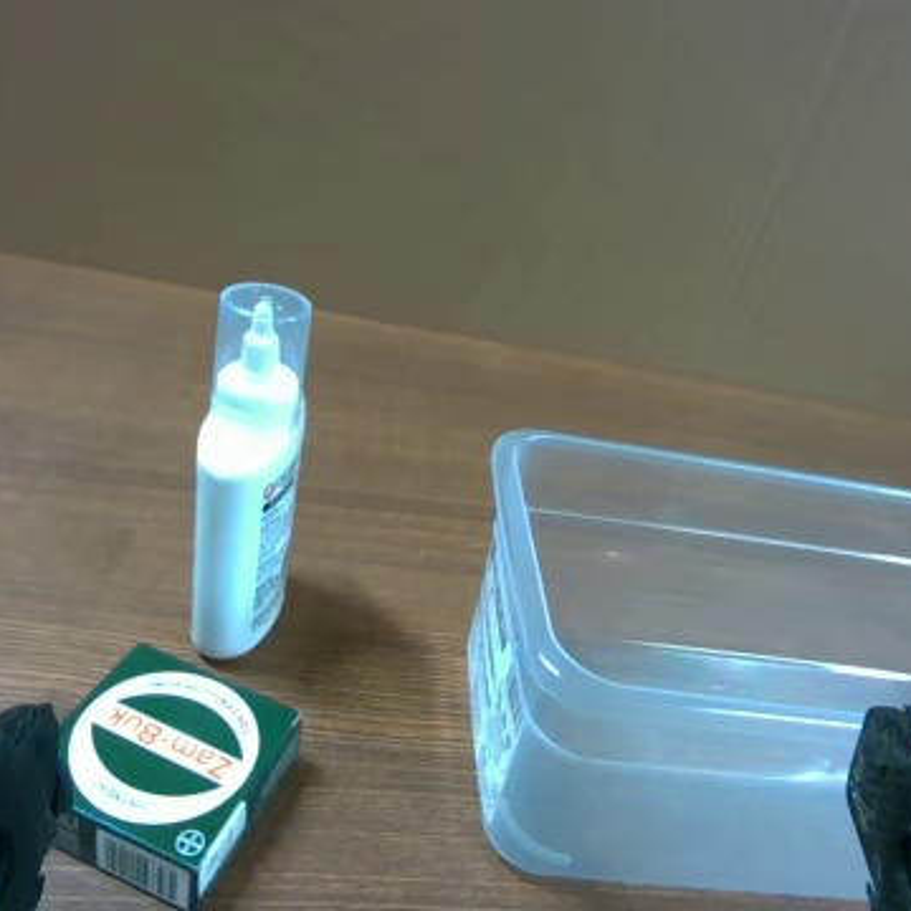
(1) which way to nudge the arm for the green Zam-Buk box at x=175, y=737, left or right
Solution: left
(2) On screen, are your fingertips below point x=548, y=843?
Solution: no
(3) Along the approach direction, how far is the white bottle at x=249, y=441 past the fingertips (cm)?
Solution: 17.0
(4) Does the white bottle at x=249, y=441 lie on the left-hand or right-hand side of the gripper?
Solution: left
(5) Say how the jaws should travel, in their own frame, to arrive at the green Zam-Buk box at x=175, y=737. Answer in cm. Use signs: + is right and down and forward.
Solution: [-8.8, 11.7, 11.8]
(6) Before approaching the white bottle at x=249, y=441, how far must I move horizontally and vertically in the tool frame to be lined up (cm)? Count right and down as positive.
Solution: [-6.9, 4.1]
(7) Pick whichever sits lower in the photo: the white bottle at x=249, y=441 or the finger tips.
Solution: the finger tips
